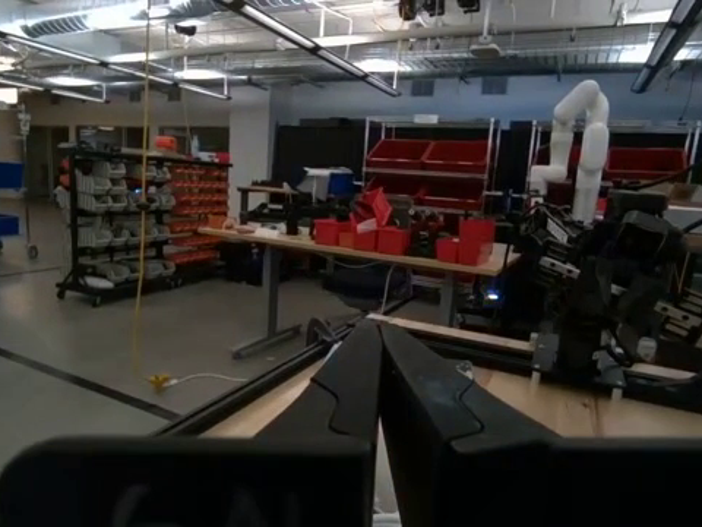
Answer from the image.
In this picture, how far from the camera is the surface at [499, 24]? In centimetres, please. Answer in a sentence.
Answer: The surface at [499, 24] lies at roughly 398.5 cm from the camera.
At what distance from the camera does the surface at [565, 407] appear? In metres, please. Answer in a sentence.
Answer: From the viewpoint of this photo, the surface at [565, 407] is 0.620 m away.
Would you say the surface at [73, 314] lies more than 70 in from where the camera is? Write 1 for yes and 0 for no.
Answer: 1
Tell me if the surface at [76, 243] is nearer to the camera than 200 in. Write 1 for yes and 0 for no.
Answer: 1
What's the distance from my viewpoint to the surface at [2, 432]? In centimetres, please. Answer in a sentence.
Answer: Measured from the camera, the surface at [2, 432] is 195.7 cm away.
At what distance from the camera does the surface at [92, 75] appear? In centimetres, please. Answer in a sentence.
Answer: From where the picture was taken, the surface at [92, 75] is about 499.6 cm away.
